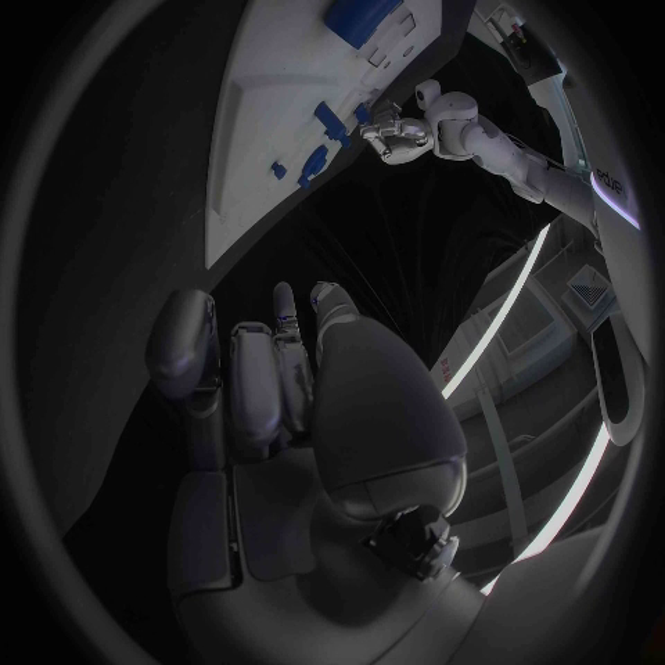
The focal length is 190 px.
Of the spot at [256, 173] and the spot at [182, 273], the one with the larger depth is the spot at [182, 273].
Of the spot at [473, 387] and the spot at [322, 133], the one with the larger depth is the spot at [473, 387].
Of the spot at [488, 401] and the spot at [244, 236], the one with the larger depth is the spot at [488, 401].
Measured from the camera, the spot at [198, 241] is 177 millimeters away.
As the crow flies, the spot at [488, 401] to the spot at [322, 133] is 2310 millimeters.
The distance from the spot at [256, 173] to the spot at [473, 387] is 2341 millimeters.
